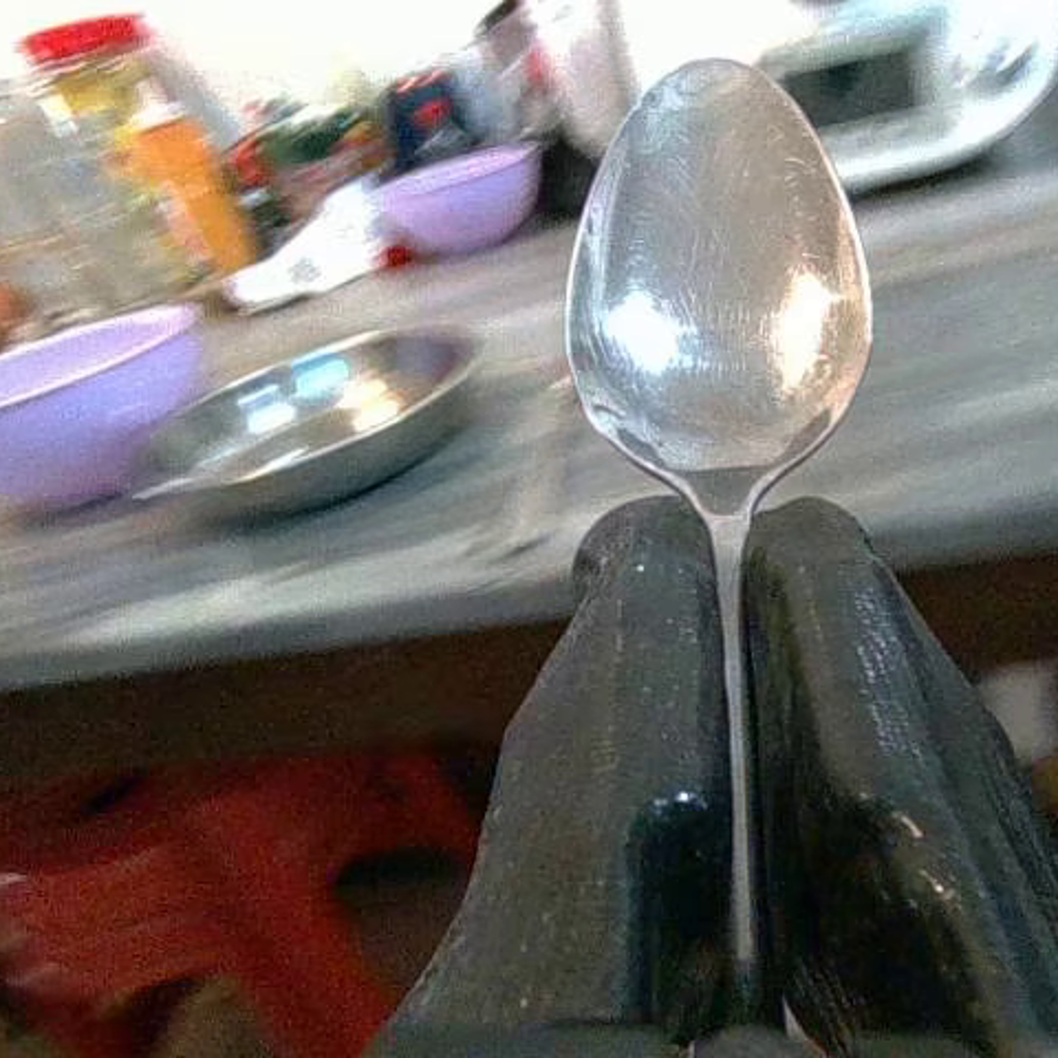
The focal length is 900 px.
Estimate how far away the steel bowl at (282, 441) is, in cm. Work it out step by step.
Actual span ≈ 16.9 cm
Edges: (138, 497), (469, 369)
Span in the image = √((469 − 138)² + (497 − 369)²) = 355 px
Distance from the camera = focal length × actual span ÷ span in the image = 900 × 16.9 ÷ 355 = 42.8 cm
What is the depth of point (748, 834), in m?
0.069
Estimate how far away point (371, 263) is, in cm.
84.0
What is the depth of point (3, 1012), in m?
0.838
